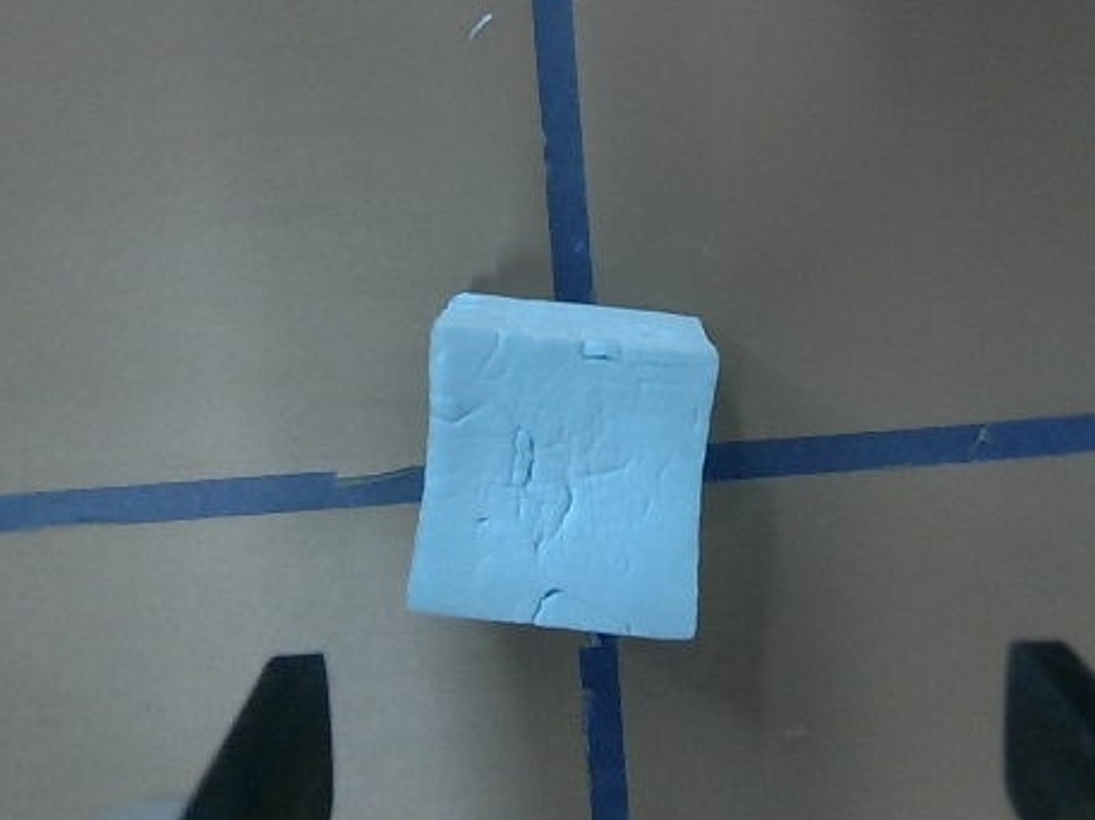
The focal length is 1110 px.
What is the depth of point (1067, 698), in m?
0.127
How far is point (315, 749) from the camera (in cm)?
13.8
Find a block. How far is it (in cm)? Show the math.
Position in the image: (571, 413)
Edge pixels: (428, 453), (700, 478)
Size in the image = √((700 − 428)² + (478 − 453)²) = 273 px
Actual size ≈ 5.4 cm
Distance = focal length × actual size ÷ size in the image = 1110 × 5.4 ÷ 273 = 22.0 cm
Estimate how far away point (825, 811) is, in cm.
29.1
